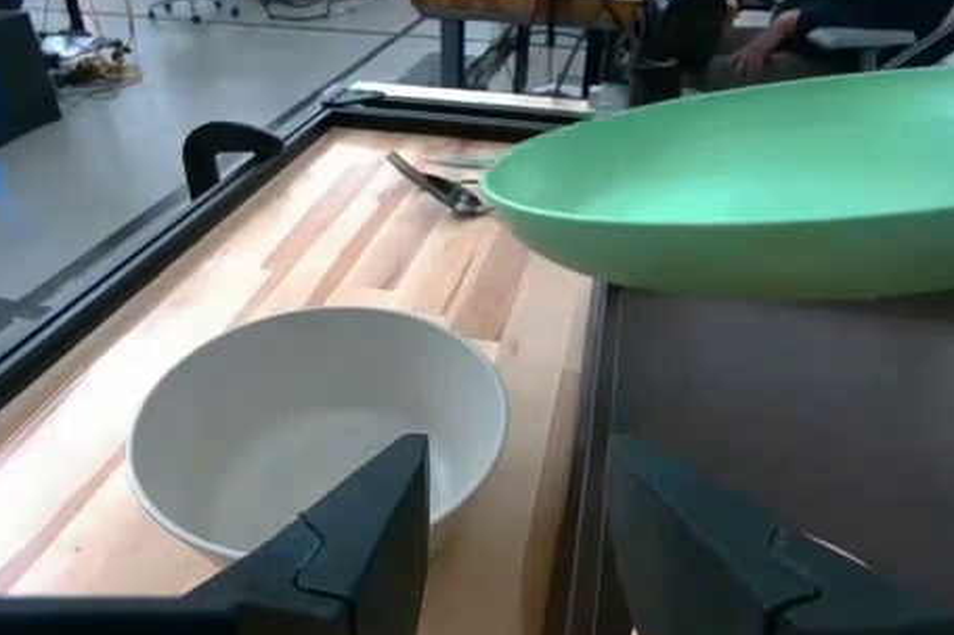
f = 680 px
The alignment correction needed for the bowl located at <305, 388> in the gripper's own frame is 0.102 metres left and 0.095 metres down.
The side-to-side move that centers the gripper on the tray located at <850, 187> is 0.158 metres right.
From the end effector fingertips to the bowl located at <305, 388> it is 0.294 metres.
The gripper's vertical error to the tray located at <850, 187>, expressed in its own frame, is 0.023 metres up.
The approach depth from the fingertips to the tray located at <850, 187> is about 0.208 metres.
